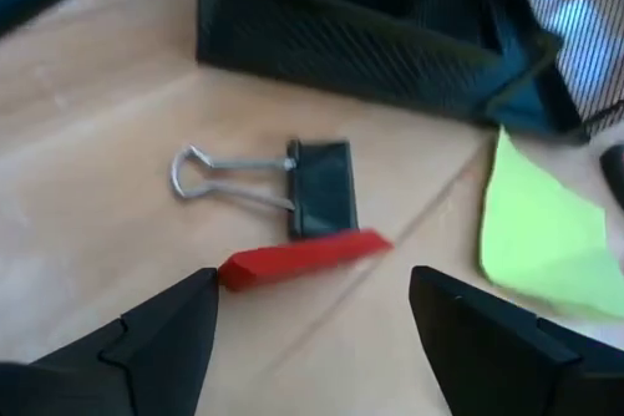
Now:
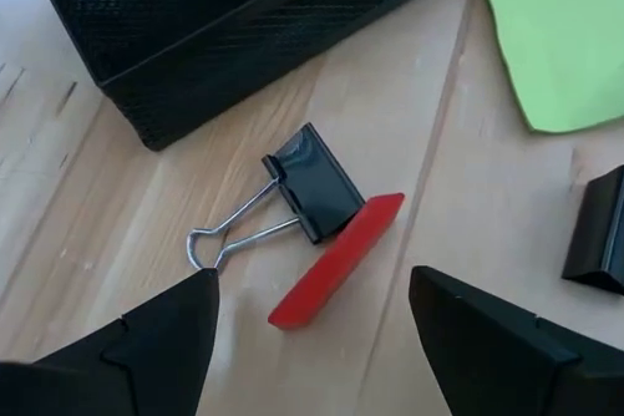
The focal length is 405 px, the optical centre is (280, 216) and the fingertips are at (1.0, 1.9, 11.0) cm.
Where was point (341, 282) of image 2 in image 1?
[293, 277]
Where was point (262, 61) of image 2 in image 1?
[337, 66]
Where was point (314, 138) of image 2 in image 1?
[344, 157]
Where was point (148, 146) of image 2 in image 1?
[199, 50]
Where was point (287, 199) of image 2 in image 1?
[291, 186]
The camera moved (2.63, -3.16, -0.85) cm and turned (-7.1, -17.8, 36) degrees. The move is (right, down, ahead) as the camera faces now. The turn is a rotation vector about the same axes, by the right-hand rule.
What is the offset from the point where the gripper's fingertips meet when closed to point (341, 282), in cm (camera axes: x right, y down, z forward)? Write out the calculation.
In image 1: (293, 277)
Lens distortion: small
With the camera's turn undone = (293, 277) rotated by (7.1, 17.8, -36) degrees = (436, 171)
Parallax in y = 171 − 282 = -111 px
Pixels from centre = 171 − 216 = -45 px
Depth = (focal length × move down − pixels from centre × move ahead) / parallax = (405 × (-3.16) − (-45) × (-0.85)) / (-111) = (-1279.8 − 38.25) / (-111) = -1318.05 / (-111) = 11.9 cm
Right of the camera = (x − centre x) × depth / focal length = (341 − 280) × 11.9 / 405 = 1.8 cm
Down from the camera = (y − centre y) × depth / focal length = (282 − 216) × 11.9 / 405 = 1.9 cm
Offset = (right, down, depth) − fingertips = (1.8, 1.9, 11.9) − (1.0, 1.9, 11.0) = (0.8, 0.0, 0.9) cm
Between the fingers? maybe
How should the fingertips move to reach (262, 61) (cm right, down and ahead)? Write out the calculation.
In image 1: (337, 66)
Lens distortion: small
With the camera's turn undone = (337, 66) rotated by (7.1, 17.8, -36) degrees = (341, -48)
Parallax in y = -48 − 61 = -109 px
Pixels from centre = -48 − 216 = -264 px
Depth = (focal length × move down − pixels from centre × move ahead) / parallax = (405 × (-3.16) − (-264) × (-0.85)) / (-109) = (-1279.8 − 224.4) / (-109) = -1504.2 / (-109) = 13.8 cm
Right of the camera = (x − centre x) × depth / focal length = (262 − 280) × 13.8 / 405 = -0.6 cm
Down from the camera = (y − centre y) × depth / focal length = (61 − 216) × 13.8 / 405 = -5.3 cm
Offset = (right, down, depth) − fingertips = (-0.6, -5.3, 13.8) − (1.0, 1.9, 11.0) = (-1.6, -7.2, 2.8) cm
Between the fingers? no
